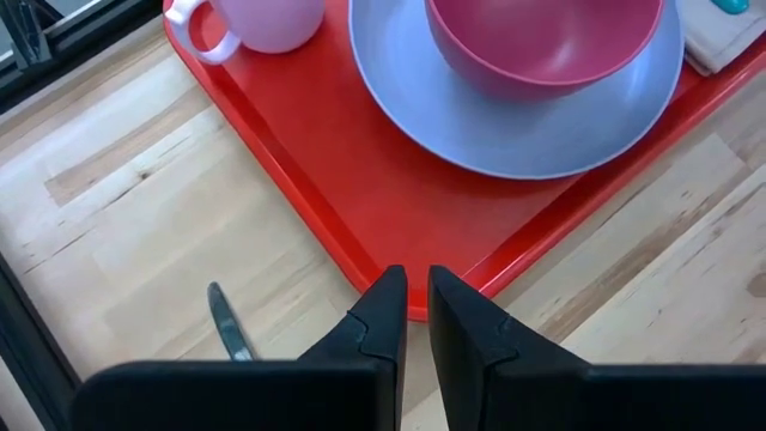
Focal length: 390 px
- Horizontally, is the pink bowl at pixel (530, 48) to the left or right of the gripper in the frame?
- Right
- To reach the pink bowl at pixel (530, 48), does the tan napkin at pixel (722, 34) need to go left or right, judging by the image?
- Left
